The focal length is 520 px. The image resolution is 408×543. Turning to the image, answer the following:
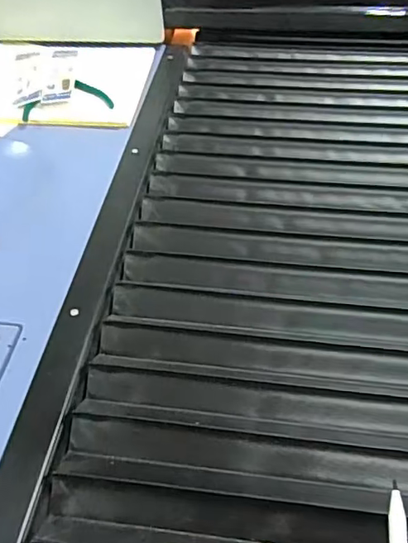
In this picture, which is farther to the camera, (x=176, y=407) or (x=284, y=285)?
(x=284, y=285)

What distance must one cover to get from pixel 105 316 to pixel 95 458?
0.15 meters

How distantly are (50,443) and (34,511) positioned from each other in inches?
2.08

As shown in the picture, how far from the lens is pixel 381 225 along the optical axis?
0.60 metres

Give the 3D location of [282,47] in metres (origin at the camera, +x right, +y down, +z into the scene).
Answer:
(0.130, -0.371, 0.902)

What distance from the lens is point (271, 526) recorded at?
36.3 cm

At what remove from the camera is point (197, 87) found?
822 mm

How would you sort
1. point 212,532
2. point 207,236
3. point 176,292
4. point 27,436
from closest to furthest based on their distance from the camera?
point 212,532 < point 27,436 < point 176,292 < point 207,236

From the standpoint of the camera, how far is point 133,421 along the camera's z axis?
423 millimetres

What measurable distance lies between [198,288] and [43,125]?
0.37m

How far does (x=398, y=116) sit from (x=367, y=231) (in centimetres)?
25.8

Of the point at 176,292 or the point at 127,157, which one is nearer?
the point at 176,292

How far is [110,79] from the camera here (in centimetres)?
82.3

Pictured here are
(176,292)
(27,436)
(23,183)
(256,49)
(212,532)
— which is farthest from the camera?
(256,49)

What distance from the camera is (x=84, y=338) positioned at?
477 mm

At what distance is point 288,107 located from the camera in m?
0.77

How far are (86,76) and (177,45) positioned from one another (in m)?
0.20

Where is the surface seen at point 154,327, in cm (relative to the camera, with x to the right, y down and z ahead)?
(-4.7, 5.4, 48.9)

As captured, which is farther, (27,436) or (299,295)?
(299,295)

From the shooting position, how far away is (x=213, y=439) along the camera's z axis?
1.355ft

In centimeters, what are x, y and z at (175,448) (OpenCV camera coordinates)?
(-2.3, 14.2, 40.7)

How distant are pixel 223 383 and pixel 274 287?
13.3cm

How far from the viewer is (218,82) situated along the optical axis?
2.762 ft
